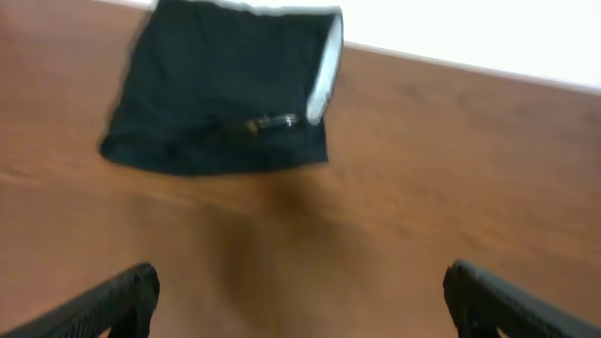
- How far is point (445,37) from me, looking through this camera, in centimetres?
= 51.5
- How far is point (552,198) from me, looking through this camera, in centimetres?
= 41.7
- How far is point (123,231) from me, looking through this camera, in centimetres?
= 30.6
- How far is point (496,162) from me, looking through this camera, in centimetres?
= 43.8
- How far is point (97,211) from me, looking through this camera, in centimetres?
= 31.3
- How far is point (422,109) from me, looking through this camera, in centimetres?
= 47.5
